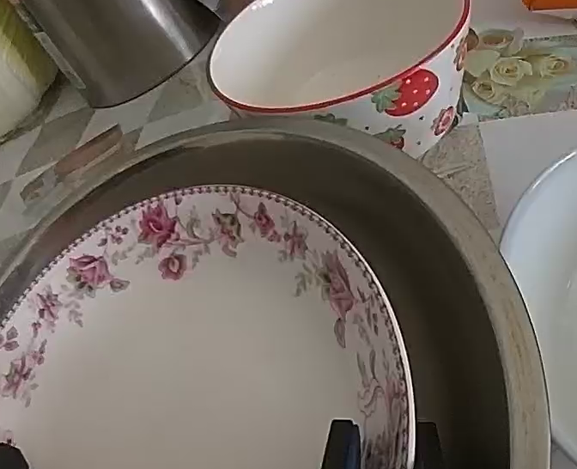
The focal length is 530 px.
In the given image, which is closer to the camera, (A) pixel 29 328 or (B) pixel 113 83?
(A) pixel 29 328

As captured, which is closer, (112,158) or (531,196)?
(531,196)

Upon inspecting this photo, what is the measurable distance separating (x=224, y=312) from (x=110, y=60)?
0.817 feet

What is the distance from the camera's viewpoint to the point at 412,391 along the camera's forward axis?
111 mm

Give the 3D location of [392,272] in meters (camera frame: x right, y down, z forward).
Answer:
(0.028, 0.010, 0.140)

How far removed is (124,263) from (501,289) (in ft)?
0.467

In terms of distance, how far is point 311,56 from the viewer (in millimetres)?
251

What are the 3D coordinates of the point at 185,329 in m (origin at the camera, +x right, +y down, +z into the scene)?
(-0.037, 0.033, 0.184)

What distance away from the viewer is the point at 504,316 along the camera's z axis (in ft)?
0.360

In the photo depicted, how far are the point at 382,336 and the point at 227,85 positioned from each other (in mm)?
135

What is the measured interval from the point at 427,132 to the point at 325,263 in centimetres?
8.7

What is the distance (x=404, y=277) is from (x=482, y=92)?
0.145 metres

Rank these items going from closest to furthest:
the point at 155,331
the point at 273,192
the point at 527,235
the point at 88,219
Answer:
the point at 527,235 → the point at 273,192 → the point at 155,331 → the point at 88,219

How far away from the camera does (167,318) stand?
0.189 meters

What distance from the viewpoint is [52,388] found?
194 mm

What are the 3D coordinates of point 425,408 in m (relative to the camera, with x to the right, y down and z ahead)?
(0.032, 0.041, 0.118)

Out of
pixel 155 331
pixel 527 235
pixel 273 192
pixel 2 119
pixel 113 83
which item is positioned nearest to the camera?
pixel 527 235

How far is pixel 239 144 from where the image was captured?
0.616 feet

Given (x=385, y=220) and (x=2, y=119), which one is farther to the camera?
(x=2, y=119)

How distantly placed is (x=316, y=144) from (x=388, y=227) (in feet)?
0.132

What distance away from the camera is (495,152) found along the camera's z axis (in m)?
0.216

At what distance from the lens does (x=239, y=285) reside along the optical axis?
0.585 feet

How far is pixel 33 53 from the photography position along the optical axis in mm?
388
